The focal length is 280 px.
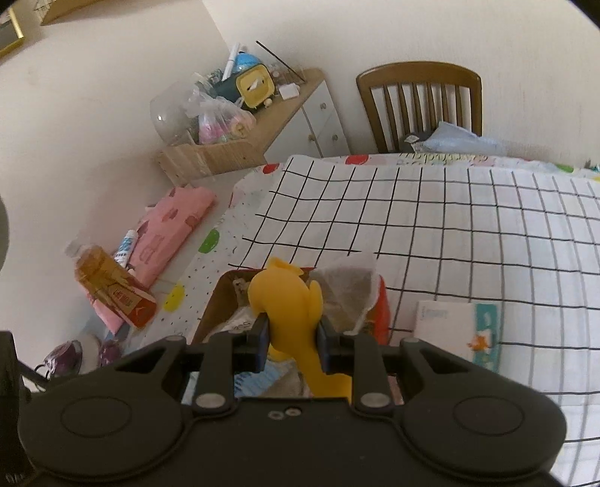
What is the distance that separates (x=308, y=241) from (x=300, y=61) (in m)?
0.91

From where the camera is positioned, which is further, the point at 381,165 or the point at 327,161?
the point at 327,161

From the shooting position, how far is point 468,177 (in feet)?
1.15

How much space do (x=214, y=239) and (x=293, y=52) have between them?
0.88 meters

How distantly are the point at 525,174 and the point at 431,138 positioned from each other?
0.50 metres

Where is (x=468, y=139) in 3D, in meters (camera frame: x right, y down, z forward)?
(0.565, -0.376, 0.718)

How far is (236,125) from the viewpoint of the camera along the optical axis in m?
0.68

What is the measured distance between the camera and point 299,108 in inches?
29.62

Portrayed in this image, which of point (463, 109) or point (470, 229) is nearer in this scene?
point (470, 229)

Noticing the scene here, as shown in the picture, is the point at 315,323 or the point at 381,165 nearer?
the point at 315,323

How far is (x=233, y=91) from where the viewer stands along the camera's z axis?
0.75 m

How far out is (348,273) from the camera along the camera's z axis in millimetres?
248

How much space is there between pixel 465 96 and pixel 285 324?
96.3 centimetres

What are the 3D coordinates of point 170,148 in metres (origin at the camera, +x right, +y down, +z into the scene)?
(-0.326, -0.284, 0.650)

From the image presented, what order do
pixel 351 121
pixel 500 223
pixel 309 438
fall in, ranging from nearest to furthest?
pixel 309 438, pixel 500 223, pixel 351 121

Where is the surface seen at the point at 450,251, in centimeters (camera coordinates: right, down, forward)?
(18.5, -0.5, 29.3)

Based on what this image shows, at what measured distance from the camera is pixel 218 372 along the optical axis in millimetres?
69

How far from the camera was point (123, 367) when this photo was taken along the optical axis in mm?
66

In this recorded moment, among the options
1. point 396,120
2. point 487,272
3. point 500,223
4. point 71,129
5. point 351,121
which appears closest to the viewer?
point 487,272

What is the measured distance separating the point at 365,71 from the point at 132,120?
777 mm

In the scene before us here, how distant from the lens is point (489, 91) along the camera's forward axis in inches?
27.72

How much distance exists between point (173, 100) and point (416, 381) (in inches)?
31.51

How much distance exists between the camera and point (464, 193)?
0.33 metres
